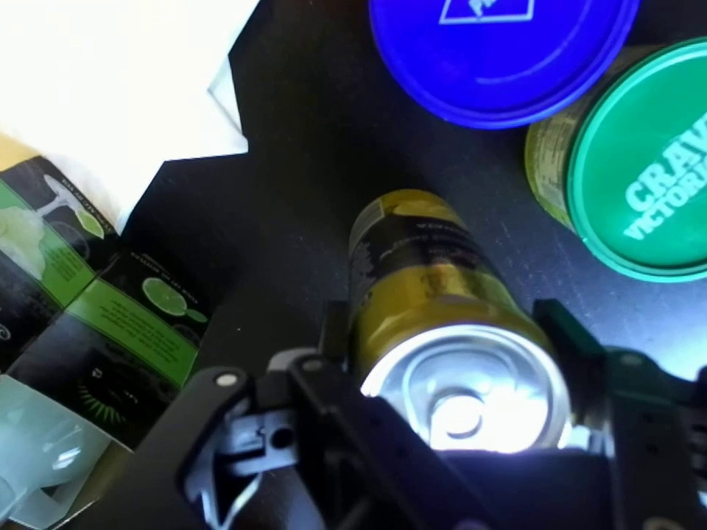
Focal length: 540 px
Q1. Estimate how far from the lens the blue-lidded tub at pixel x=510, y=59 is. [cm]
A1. About 18 cm

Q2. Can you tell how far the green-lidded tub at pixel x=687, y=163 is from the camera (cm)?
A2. About 20 cm

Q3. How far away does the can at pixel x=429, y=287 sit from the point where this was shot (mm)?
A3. About 148 mm

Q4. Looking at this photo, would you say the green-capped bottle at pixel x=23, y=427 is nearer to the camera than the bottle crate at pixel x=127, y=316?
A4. Yes

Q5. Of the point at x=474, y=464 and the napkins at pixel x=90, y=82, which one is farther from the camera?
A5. The napkins at pixel x=90, y=82

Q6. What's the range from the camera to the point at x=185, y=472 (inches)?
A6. About 3 in

